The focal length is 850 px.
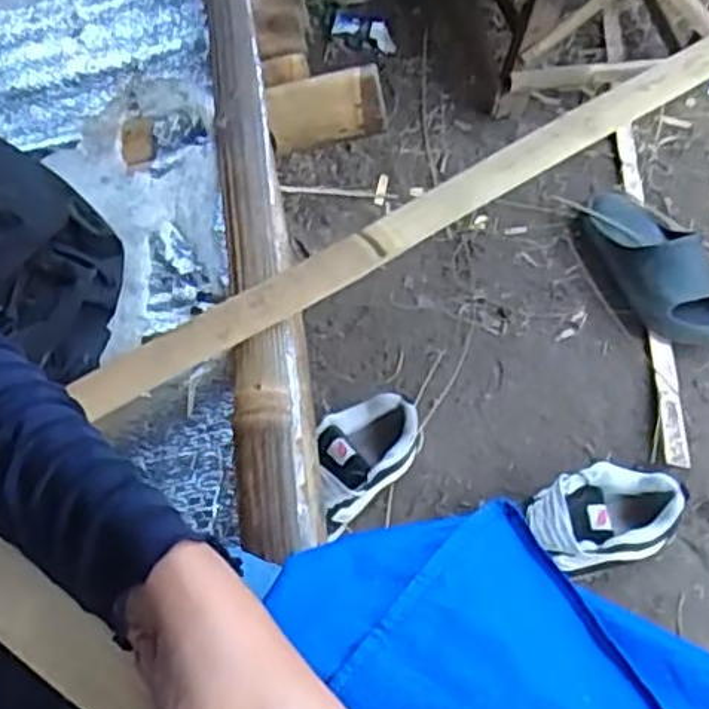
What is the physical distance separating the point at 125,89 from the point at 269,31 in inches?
5.99

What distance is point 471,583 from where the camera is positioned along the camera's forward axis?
0.419 metres

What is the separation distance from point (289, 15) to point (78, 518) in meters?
0.671

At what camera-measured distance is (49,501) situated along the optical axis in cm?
33.2

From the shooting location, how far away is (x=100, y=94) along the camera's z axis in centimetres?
83.9

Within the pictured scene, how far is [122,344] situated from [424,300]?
2.301ft

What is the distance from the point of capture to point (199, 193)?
2.417 ft

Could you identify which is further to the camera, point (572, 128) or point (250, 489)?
point (572, 128)

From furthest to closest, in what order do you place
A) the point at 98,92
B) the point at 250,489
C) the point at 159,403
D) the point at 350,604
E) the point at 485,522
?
1. the point at 98,92
2. the point at 159,403
3. the point at 250,489
4. the point at 485,522
5. the point at 350,604

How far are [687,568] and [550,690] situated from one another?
79.4cm

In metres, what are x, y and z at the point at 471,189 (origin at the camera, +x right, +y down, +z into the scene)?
(0.088, -0.122, 0.658)

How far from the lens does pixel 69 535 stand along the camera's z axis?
1.067 ft

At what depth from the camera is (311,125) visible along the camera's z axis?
79.3 centimetres

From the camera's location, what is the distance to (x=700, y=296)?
1.213 m

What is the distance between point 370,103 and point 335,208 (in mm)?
595

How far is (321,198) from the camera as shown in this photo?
1.383 metres

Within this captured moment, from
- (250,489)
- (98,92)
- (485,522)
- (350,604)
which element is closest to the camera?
(350,604)

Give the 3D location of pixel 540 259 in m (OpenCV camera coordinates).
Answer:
(0.287, -0.143, 1.344)

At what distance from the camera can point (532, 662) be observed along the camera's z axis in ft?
1.299

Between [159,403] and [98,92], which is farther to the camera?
[98,92]

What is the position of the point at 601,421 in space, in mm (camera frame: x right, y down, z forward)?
(339, 96, 1177)

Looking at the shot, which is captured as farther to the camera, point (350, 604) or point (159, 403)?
point (159, 403)

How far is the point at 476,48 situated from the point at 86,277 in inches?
42.17
